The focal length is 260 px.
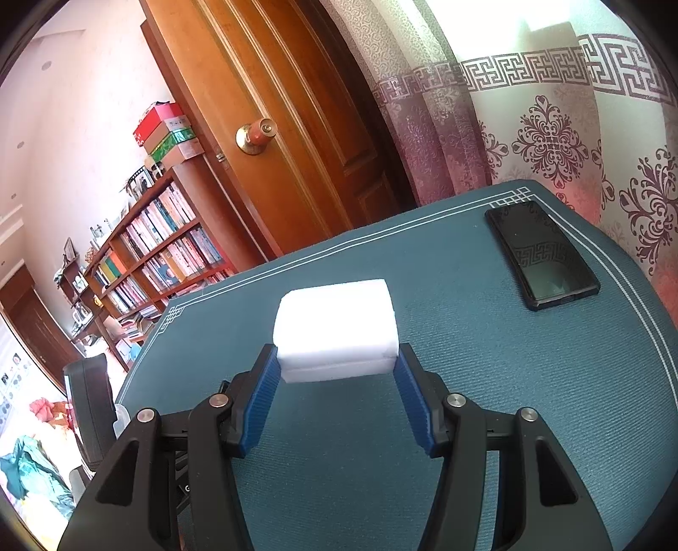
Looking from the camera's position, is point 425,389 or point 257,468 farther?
point 257,468

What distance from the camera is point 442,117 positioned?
1.132 ft

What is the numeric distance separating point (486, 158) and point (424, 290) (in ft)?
0.98

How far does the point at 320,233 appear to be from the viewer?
2.030ft

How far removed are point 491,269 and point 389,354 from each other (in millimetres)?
168

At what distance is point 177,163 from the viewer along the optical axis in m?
0.89

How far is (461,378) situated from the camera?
158mm

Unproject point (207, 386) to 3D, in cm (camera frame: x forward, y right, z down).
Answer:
(26.7, -15.1, 12.4)

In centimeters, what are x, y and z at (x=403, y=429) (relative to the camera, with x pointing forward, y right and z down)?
(15.0, 4.6, 9.8)

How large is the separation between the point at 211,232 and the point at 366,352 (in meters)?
1.09

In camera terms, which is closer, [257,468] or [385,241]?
[257,468]

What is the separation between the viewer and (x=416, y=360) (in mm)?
101

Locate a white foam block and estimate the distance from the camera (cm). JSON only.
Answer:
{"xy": [337, 326], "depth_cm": 11.8}

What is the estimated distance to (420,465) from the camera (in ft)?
0.40

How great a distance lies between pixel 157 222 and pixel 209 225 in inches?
15.85

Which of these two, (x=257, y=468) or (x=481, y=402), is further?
(x=257, y=468)

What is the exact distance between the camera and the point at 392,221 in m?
0.37

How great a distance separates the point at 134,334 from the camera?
5.257ft

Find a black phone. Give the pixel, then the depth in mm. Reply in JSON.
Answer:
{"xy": [543, 254], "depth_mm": 184}
